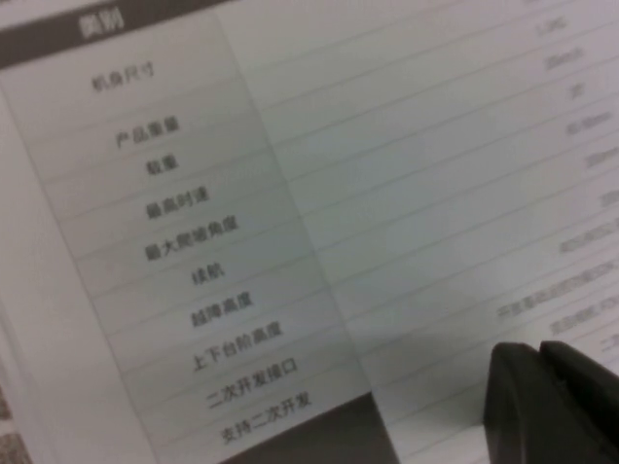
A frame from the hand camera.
Q1. Depth of the point at x=195, y=268 from the viewer? A rough figure will do.
A1. 14cm

Q2. From the camera, how far is the point at x=557, y=229? A rough figure will do.
A2. 15cm

Q3. depth from camera for the point at x=40, y=405
A rough figure will do.
A3. 13cm

Q4. the camera and the point at x=164, y=30 less than 6cm apart?
A4. No

Q5. The point at x=388, y=54: more than 30cm from the lens or not?
A5. No

Q6. Let me know the depth of the point at x=185, y=135. A rough figure will do.
A6. 14cm

